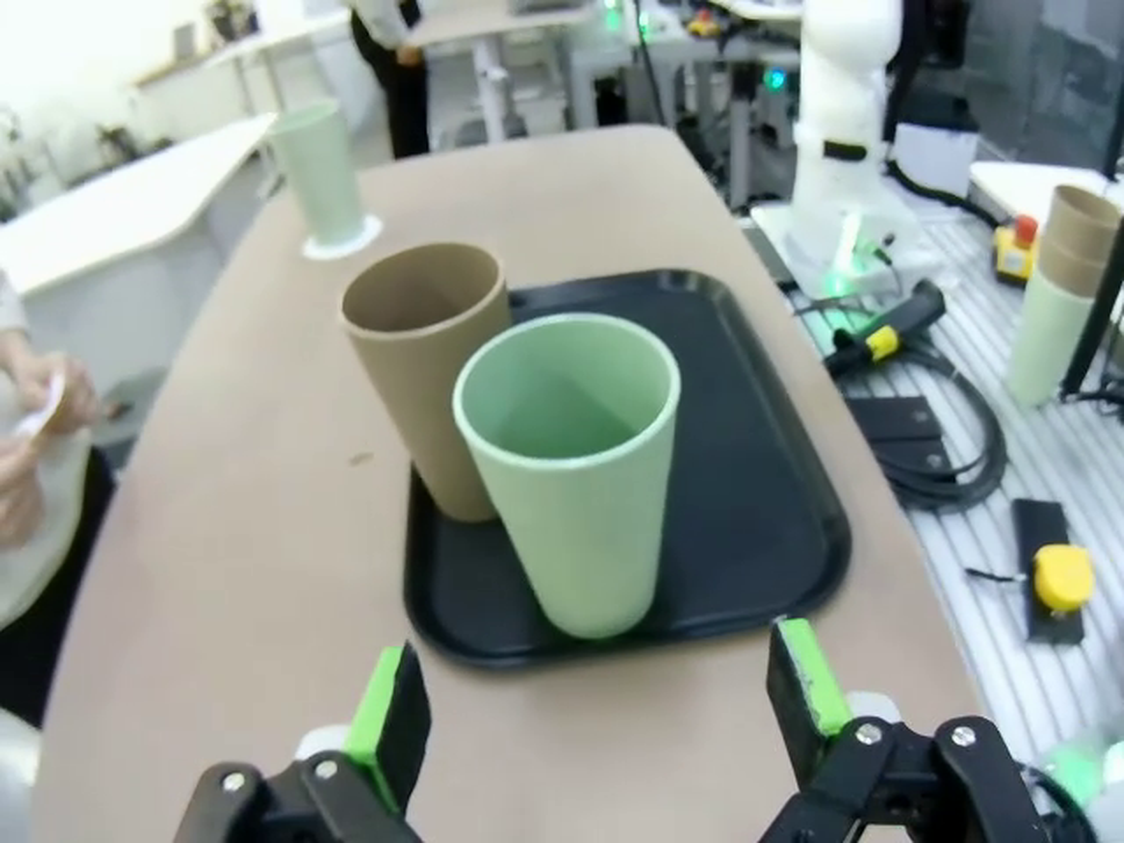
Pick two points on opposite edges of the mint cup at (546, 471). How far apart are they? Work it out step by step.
Actual size ≈ 7.6 cm
Endpoints: (474, 462), (666, 486)
Apparent size = √((666 − 474)² + (486 − 462)²) = 193 px
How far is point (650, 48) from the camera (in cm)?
176.8
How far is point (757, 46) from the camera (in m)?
1.880
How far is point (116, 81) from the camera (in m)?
3.279
